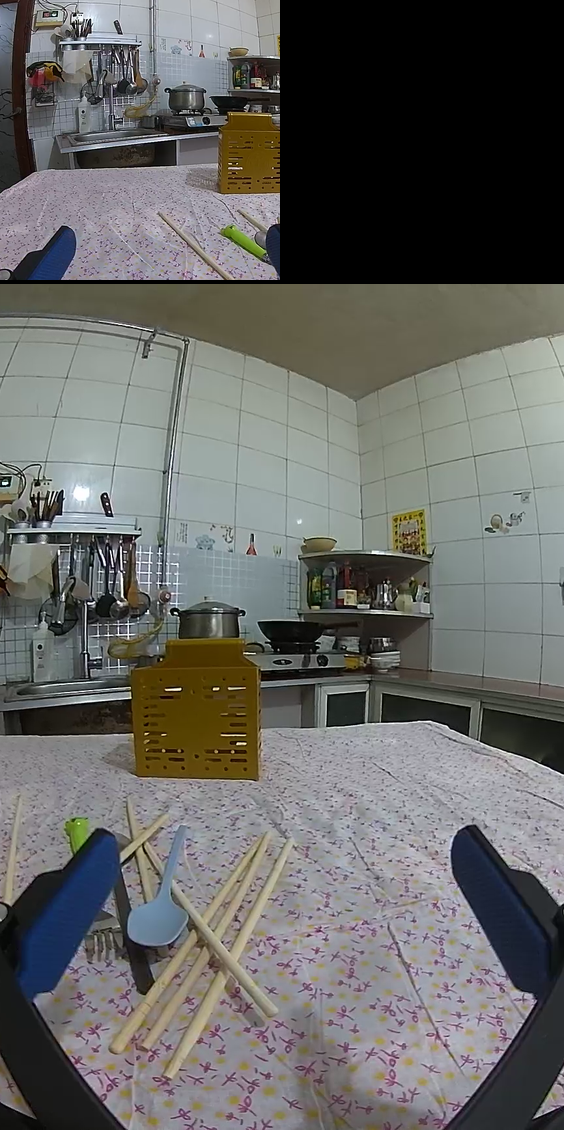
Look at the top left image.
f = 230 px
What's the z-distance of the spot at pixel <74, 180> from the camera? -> About 0.59 m
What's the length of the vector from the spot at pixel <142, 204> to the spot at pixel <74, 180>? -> About 0.25 m
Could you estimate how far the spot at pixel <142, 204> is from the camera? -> About 0.42 m
